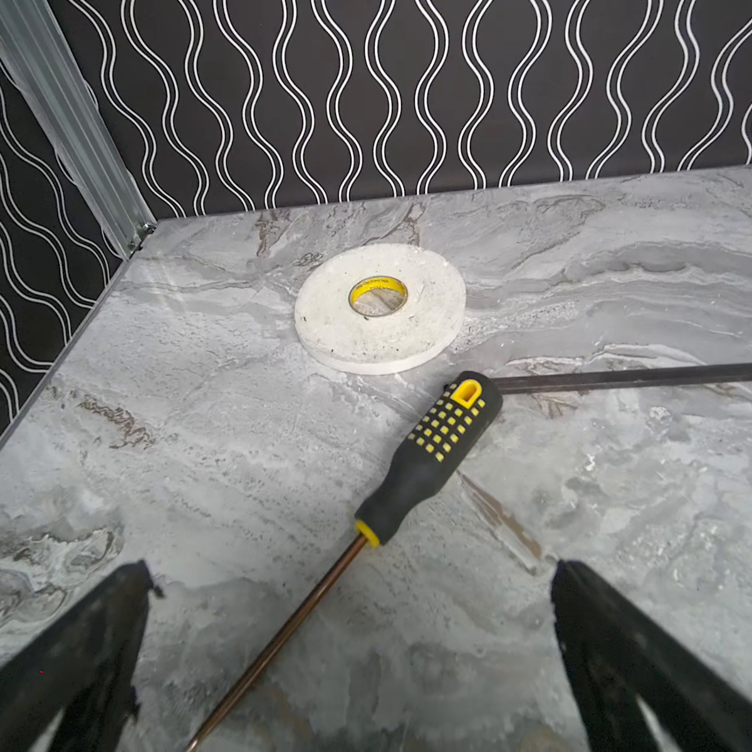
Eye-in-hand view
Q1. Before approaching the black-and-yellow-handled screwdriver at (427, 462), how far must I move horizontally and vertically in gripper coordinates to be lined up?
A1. 3 centimetres to the right; 4 centimetres down.

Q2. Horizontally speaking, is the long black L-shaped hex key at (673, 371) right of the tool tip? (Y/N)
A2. Y.

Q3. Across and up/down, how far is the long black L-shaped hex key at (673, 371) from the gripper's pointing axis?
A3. 17 centimetres to the right; 2 centimetres down.

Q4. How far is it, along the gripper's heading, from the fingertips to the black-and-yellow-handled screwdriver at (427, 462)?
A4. About 9 centimetres.

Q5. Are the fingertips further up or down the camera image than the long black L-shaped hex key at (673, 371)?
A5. Down.

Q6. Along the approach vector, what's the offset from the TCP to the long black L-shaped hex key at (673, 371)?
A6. About 13 centimetres.

